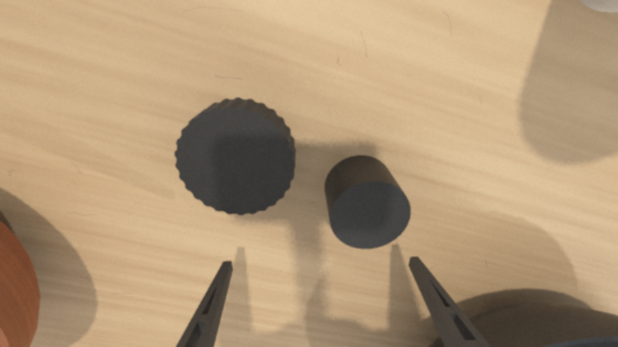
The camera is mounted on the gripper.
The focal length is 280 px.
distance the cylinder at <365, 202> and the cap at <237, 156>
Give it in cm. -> 5.2 centimeters
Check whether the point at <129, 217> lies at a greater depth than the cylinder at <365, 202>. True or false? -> true
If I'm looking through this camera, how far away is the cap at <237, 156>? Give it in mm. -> 108 millimeters
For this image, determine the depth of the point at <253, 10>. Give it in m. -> 0.101 meters
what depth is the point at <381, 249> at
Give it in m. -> 0.151 meters
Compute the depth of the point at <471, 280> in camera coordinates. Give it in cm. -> 16.2 centimeters
